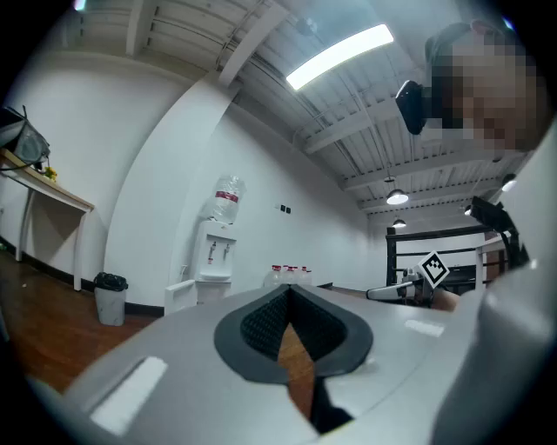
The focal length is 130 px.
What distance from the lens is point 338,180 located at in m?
3.498

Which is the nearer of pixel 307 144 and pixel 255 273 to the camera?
pixel 255 273

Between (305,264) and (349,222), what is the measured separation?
97.10 inches

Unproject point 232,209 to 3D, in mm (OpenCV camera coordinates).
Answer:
(-409, -99, 1090)

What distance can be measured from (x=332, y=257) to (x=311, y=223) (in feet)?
3.576

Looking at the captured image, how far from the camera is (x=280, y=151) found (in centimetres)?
216.8

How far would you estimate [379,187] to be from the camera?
3781mm

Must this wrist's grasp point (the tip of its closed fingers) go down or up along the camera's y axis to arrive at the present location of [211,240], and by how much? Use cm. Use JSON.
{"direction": "down", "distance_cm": 9.3}

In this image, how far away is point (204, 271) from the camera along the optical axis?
2.823 ft

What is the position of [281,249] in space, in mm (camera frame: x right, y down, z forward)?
(22, 418, 1934)

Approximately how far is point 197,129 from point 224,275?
142.7cm

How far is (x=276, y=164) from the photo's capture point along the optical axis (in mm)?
2060

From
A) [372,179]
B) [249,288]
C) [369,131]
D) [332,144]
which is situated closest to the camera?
[249,288]

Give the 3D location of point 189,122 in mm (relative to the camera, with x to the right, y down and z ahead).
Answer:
(-924, -1014, 979)

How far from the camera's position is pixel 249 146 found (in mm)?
1748

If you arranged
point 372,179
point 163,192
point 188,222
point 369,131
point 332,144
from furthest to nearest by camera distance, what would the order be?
point 372,179 → point 332,144 → point 369,131 → point 188,222 → point 163,192

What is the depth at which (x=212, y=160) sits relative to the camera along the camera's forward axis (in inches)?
54.41

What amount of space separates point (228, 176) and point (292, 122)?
2037mm

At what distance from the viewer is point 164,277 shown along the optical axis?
76.2cm

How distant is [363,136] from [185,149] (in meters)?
3.102

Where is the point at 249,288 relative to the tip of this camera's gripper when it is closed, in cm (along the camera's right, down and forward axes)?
(-39.3, 79.8, 139.8)

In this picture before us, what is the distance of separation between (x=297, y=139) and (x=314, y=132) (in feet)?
1.325

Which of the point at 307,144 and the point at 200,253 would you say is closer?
the point at 200,253

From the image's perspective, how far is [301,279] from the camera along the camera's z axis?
1768 mm

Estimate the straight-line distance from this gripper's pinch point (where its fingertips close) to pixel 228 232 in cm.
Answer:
98.2

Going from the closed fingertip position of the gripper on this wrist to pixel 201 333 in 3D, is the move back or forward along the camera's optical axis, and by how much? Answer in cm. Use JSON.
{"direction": "back", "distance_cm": 6.8}
